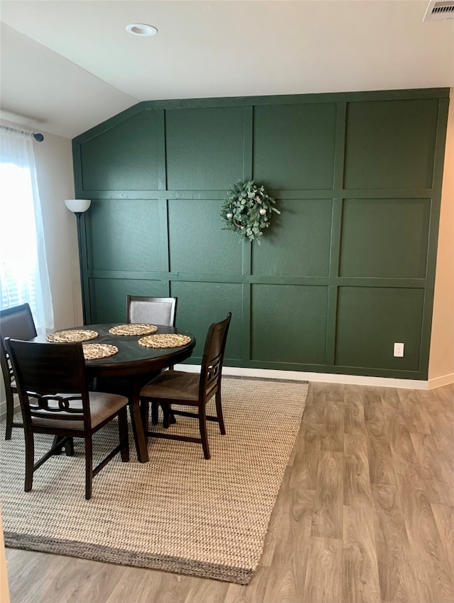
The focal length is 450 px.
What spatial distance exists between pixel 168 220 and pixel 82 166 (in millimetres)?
1027

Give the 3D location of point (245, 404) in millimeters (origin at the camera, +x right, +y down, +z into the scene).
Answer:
(148, 840, 3674)

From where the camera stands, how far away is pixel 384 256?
12.9 feet

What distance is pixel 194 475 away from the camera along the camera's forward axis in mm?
2648

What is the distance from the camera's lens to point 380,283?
13.0 ft

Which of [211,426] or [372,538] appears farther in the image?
[211,426]

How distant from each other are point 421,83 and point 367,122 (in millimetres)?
475

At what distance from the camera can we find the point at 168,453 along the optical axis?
2.89m

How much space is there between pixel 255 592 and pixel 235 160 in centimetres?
337

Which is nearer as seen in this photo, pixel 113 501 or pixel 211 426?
pixel 113 501

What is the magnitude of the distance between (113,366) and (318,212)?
2.38m

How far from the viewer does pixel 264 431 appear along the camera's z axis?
3.19 m

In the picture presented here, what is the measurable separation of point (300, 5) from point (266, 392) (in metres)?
2.83

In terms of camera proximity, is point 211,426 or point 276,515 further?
point 211,426

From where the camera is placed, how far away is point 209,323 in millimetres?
4363

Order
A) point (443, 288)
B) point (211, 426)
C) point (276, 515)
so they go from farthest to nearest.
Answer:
point (443, 288) → point (211, 426) → point (276, 515)

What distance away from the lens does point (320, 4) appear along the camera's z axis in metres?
2.27

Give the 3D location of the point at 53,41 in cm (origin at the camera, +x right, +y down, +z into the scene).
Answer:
(-106, -160, 276)

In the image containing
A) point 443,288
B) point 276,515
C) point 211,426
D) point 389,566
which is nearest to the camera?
point 389,566

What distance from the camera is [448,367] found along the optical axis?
13.6ft

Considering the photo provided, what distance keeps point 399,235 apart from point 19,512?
3431 mm

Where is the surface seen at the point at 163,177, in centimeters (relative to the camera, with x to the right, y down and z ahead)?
(-60, -118, 428)

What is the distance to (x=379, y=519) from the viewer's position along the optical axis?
2.26 metres
